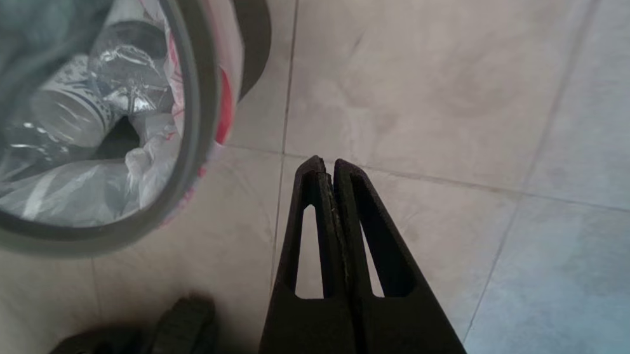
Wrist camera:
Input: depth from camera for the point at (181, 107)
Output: ~9.7 in.
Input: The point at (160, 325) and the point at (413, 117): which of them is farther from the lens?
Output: The point at (160, 325).
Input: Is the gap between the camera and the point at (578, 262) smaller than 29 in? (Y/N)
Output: Y.
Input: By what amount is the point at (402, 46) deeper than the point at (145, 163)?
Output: ~7.3 in.
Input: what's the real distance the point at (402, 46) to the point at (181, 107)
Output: ~11.5 in.
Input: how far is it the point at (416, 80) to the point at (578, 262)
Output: ~12.9 in.
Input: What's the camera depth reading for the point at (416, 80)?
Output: ~18.6 in.
